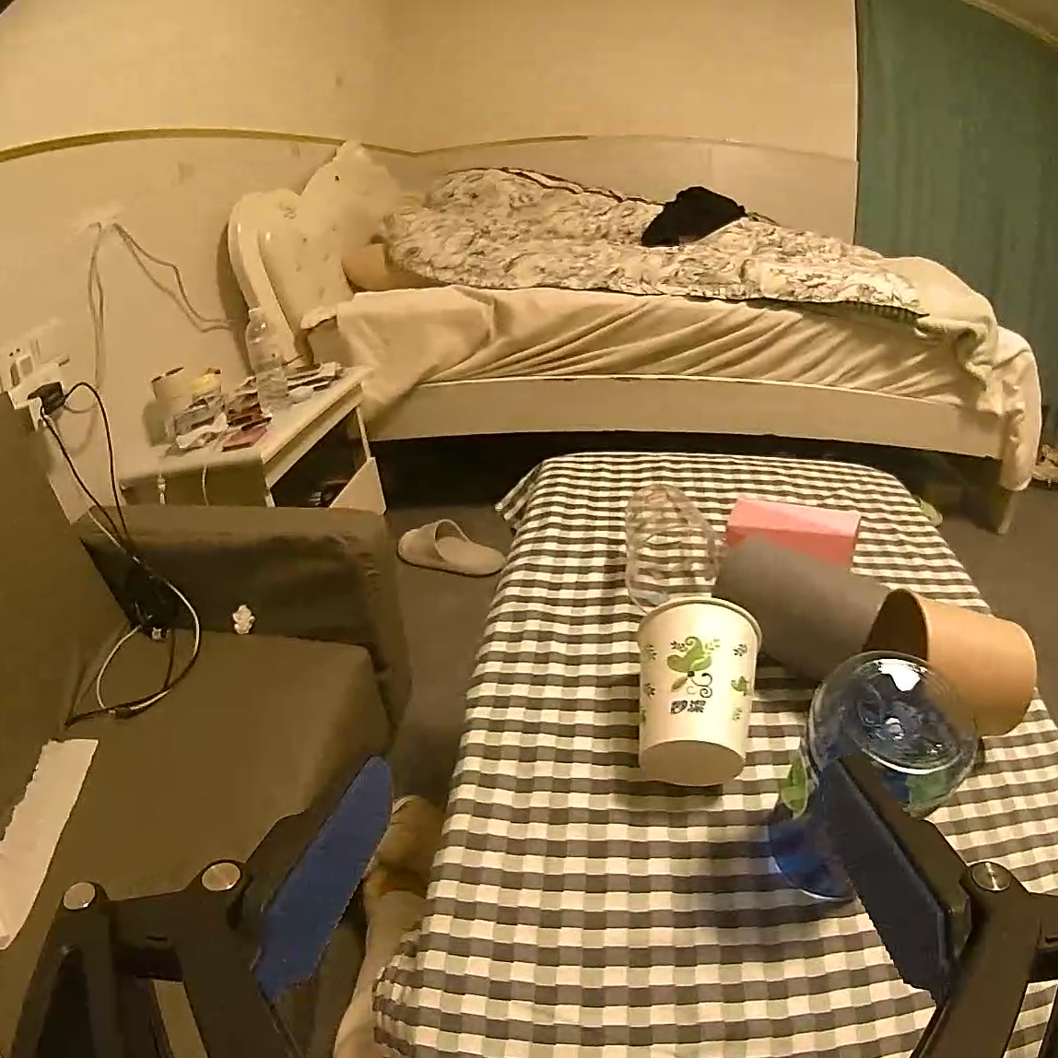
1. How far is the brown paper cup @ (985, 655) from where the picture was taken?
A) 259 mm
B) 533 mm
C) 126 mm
A) 259 mm
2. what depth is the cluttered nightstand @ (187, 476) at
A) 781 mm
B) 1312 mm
A) 781 mm
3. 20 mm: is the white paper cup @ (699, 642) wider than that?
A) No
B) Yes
B) Yes
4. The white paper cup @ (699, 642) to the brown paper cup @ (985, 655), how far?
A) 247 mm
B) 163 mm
B) 163 mm
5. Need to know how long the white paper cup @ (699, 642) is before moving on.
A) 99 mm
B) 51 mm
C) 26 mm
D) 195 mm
A) 99 mm
